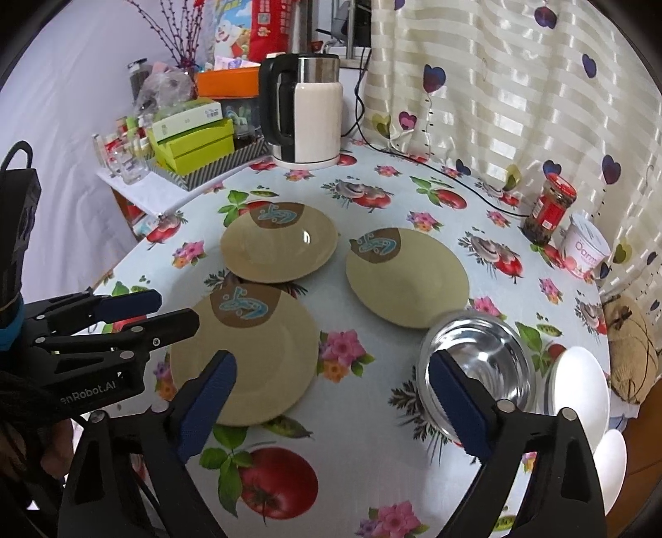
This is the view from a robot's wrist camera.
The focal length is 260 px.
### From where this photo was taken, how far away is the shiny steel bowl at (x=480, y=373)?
Close to 21.2 centimetres.

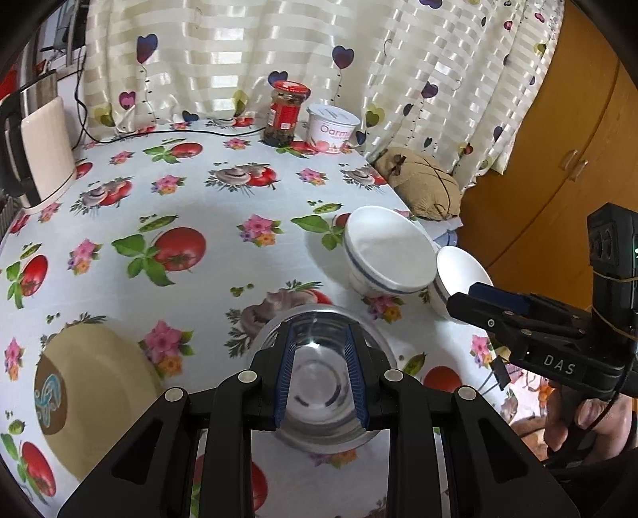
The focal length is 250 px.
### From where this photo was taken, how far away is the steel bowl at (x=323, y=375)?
Close to 21.7 centimetres.

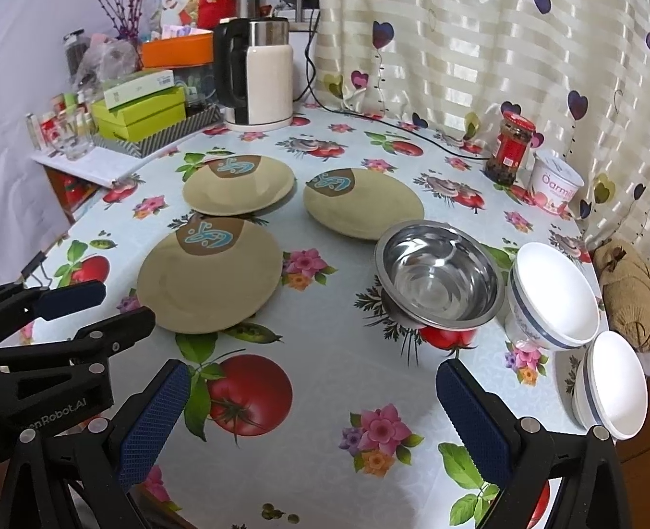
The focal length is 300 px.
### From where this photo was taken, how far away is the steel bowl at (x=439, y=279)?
Close to 29.1 centimetres.

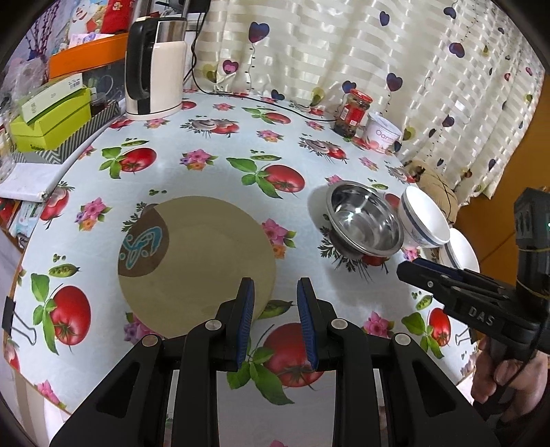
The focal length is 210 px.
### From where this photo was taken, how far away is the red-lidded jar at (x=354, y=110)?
Close to 44.9 centimetres.

